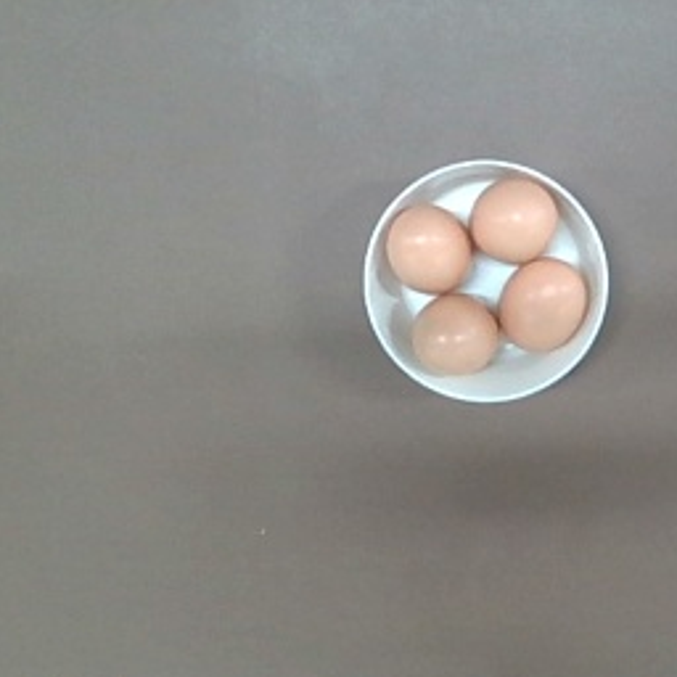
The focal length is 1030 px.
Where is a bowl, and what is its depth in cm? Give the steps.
Location: (519, 374)
Opposite edges: (485, 159), (485, 403)
Span in pixels = 403 - 159 = 244 px
Real span ≈ 12.1 cm
Depth = focal length × real span / span in pixels = 1030 × 12.1 / 244 = 51.1 cm
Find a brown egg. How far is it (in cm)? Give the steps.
Location: (543, 308)
Opposite edges: (543, 260), (543, 350)
Span in pixels = 350 - 260 = 90 px
Real span ≈ 4.4 cm
Depth = focal length × real span / span in pixels = 1030 × 4.4 / 90 = 50.4 cm
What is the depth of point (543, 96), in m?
0.52
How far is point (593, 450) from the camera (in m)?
0.56
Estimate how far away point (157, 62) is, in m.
0.53
